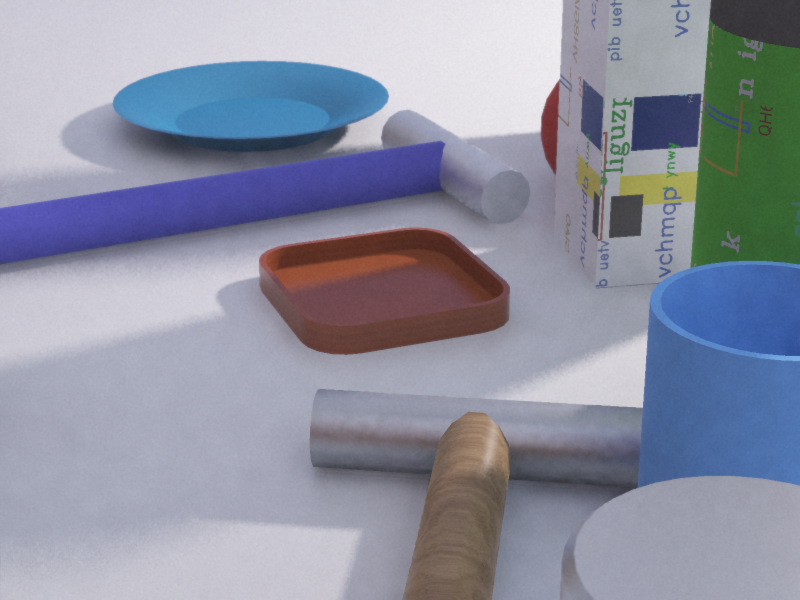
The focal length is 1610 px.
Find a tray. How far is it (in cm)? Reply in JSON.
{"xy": [382, 290], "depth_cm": 68.6}
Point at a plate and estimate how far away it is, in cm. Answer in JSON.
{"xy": [251, 103], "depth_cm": 93.8}
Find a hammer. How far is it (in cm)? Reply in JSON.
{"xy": [471, 466], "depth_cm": 50.1}
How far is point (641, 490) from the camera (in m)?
0.291
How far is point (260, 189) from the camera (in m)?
0.754
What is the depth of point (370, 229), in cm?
76.1
